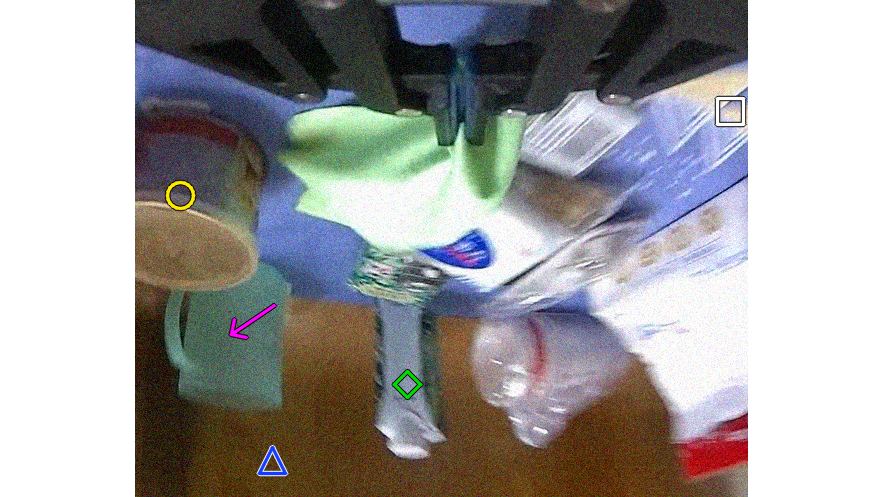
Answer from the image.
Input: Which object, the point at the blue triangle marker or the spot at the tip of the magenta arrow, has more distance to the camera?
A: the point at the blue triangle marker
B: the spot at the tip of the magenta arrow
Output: A
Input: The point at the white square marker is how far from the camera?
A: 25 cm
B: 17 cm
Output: B
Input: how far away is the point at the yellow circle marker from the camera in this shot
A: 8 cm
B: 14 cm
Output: B
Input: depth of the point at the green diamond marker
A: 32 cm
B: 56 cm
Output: A
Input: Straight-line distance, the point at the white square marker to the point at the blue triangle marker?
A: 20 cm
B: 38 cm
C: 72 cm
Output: B
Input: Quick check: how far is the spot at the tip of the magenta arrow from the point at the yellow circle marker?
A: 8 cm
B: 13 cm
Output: B
